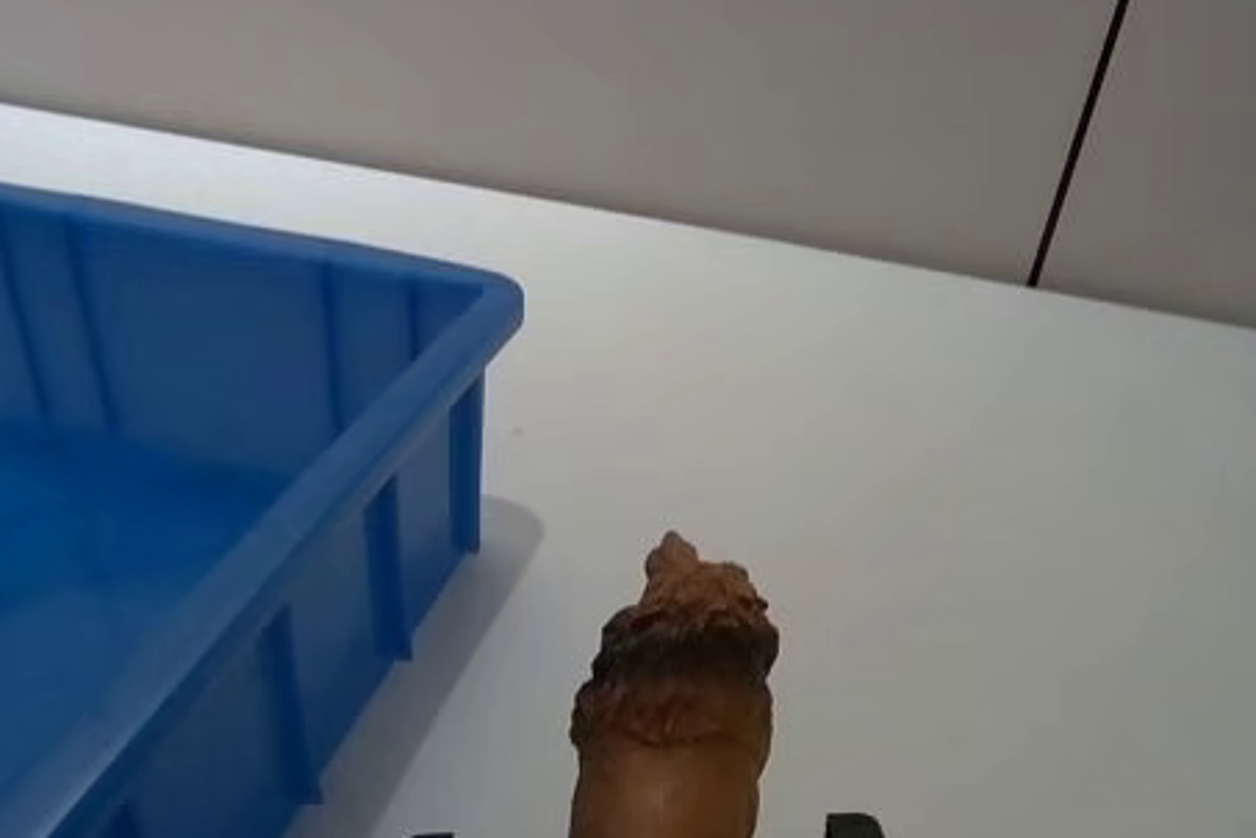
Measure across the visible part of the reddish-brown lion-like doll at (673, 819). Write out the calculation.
Physical size ≈ 2.9 cm
Edge pixels: (573, 805), (751, 831)
Size in pixels = √((751 − 573)² + (831 − 805)²) = 180 px
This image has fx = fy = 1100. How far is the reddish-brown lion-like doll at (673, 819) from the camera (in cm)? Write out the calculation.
Depth = focal length × physical size / size in pixels = 1100 × 2.9 / 180 = 17.7 cm
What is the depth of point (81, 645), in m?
0.256
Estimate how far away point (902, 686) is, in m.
0.276
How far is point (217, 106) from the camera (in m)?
0.557
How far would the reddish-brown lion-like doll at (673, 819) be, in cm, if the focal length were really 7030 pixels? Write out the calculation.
Depth = focal length × physical size / size in pixels = 7030 × 2.9 / 180 = 113.3 cm
